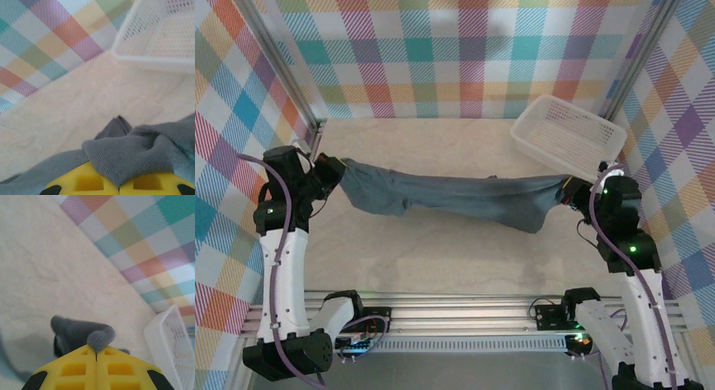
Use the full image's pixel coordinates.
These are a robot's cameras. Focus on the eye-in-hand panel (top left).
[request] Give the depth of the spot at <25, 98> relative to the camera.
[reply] 34.2 inches
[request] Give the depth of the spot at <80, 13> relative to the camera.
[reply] 22.5 inches
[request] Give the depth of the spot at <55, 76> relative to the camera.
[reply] 30.8 inches
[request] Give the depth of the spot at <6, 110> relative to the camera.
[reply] 36.8 inches
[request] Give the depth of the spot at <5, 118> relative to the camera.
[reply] 35.1 inches
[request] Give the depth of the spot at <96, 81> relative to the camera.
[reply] 24.1 inches
